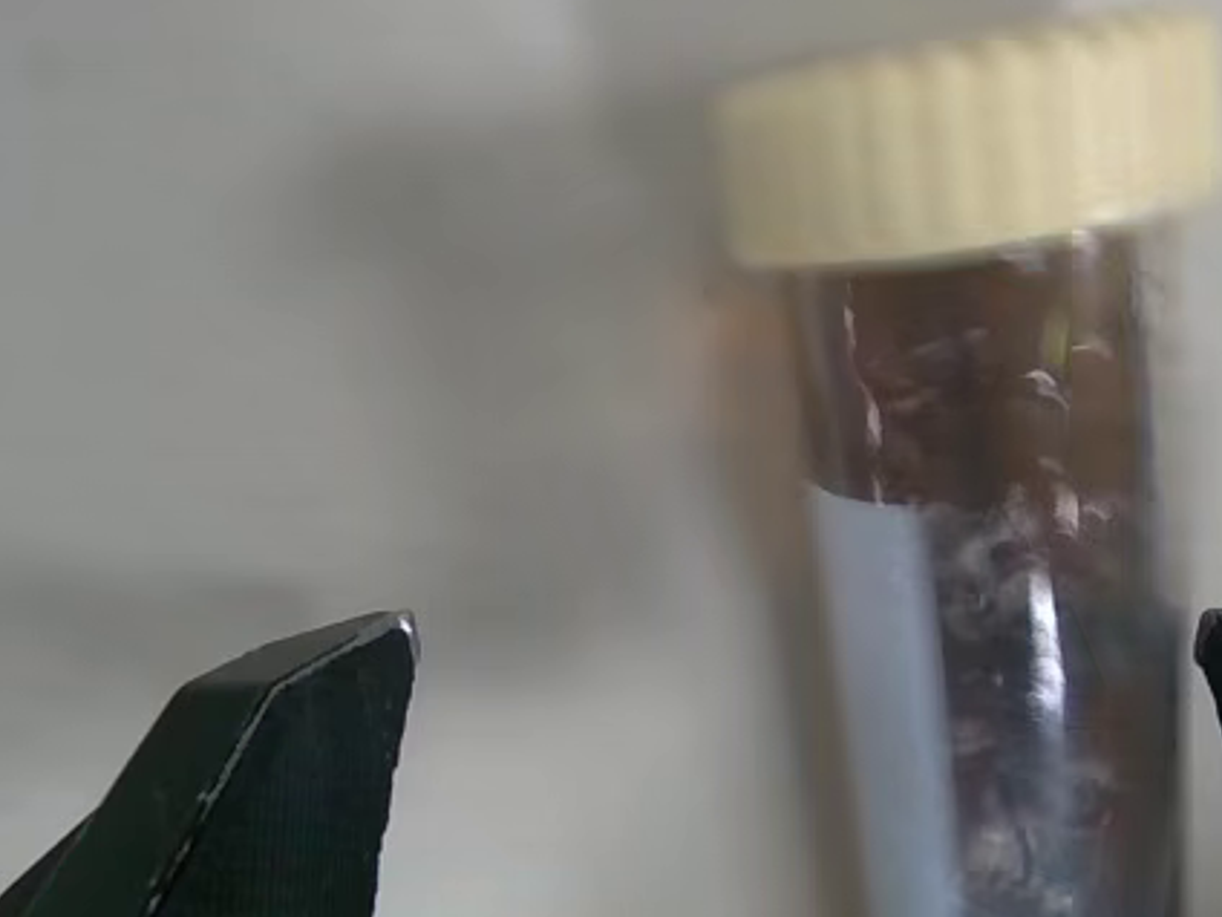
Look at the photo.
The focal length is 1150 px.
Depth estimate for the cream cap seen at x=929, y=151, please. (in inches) Approximately 3.2in.
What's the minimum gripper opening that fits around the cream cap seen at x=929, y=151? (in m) Approximately 0.014m.
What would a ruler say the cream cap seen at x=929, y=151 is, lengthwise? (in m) Approximately 0.038m.
